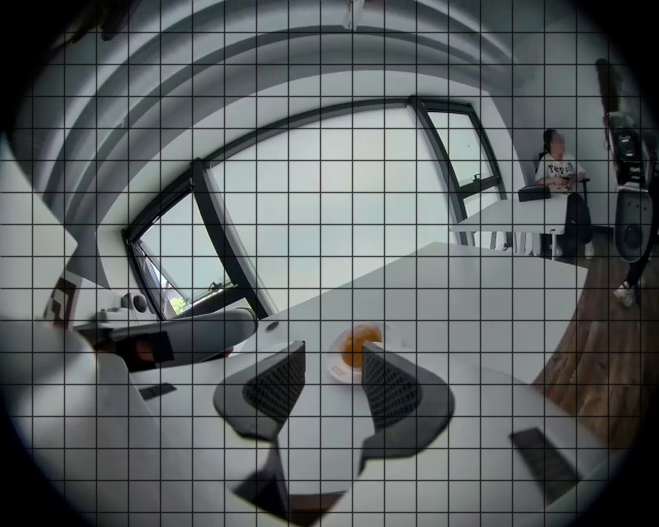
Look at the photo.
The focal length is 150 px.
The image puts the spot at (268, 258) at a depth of 971mm.
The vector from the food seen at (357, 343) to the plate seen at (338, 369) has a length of 65mm.
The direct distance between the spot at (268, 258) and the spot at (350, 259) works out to 545mm.
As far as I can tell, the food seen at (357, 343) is 260mm from the camera.
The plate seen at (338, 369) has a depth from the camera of 259mm.
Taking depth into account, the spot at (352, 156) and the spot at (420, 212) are 636mm apart.
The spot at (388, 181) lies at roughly 985mm from the camera.
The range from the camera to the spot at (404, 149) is 953mm.
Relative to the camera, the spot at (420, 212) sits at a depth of 1047mm.
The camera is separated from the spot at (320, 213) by 969mm.
